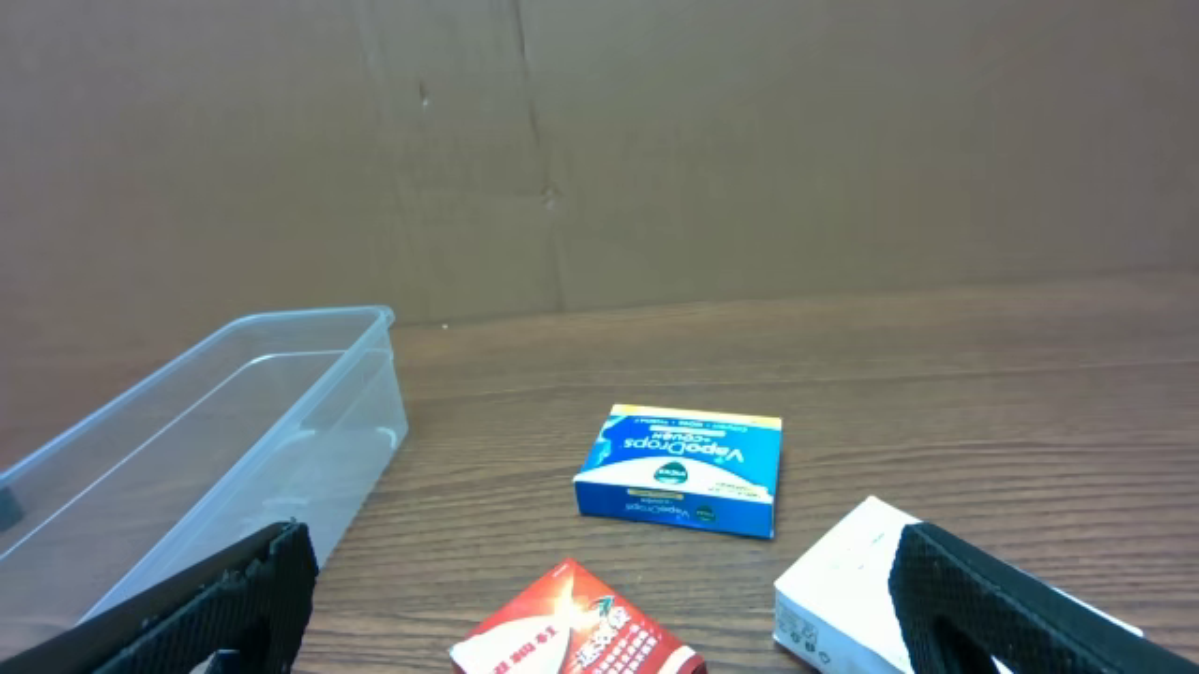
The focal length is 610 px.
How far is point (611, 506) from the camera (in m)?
0.360
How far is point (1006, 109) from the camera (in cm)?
51.6
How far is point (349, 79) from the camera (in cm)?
55.2
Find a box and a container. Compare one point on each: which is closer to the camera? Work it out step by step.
Box: pixel (680, 468), depth ~ 35.5 cm
Container: pixel (238, 478), depth ~ 27.9 cm
Compare the depths: 27.9 < 35.5
Closer to the camera: container
